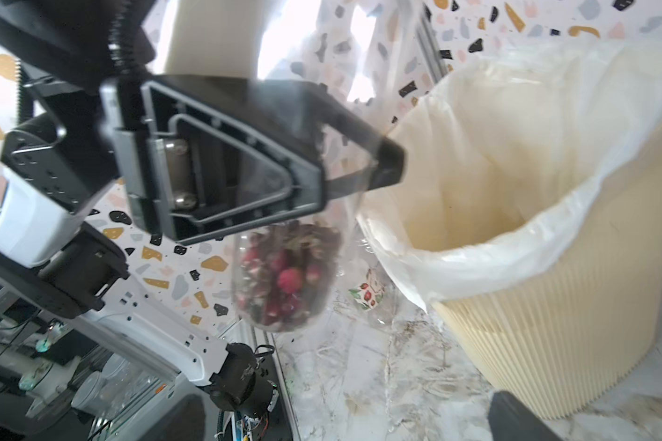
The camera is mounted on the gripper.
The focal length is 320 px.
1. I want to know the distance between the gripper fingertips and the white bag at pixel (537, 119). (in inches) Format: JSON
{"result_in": 14.7}
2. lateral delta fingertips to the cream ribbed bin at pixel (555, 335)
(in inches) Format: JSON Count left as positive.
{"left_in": -6.7}
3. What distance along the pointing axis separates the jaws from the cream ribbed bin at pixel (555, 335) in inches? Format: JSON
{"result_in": 5.3}
